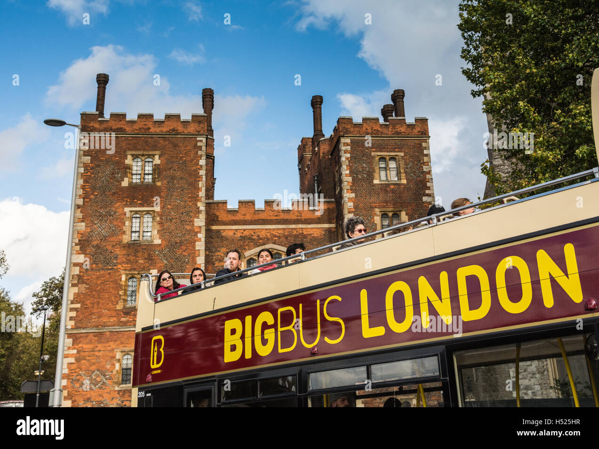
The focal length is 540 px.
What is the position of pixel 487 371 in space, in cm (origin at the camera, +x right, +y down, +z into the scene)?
(159, 125, 457)

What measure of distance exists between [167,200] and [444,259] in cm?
2527

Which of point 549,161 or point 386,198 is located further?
point 386,198

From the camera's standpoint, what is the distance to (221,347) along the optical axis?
22.0 feet

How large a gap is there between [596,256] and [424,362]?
170cm

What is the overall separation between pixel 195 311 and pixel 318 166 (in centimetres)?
3047

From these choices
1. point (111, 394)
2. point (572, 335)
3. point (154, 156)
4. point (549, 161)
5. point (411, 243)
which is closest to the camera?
point (572, 335)

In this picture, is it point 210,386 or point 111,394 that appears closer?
point 210,386

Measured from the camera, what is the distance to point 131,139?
2976cm

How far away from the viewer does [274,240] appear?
30.5 meters

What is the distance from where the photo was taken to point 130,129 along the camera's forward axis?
1178 inches

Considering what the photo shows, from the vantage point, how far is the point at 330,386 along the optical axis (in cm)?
553

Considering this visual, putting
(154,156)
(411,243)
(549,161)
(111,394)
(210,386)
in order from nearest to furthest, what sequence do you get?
(411,243)
(210,386)
(549,161)
(111,394)
(154,156)

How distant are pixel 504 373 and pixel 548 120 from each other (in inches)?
536

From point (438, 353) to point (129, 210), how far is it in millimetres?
25832

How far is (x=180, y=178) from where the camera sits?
2938 cm

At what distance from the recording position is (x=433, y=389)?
482 cm

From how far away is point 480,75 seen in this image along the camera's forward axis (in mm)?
17185

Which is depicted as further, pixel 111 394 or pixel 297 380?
pixel 111 394

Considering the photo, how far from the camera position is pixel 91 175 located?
94.8 ft

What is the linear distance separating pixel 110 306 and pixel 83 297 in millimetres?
1414

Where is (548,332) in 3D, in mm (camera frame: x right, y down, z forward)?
(1971, 855, 4278)

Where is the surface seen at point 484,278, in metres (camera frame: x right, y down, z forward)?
(1.63, 0.48, 4.76)
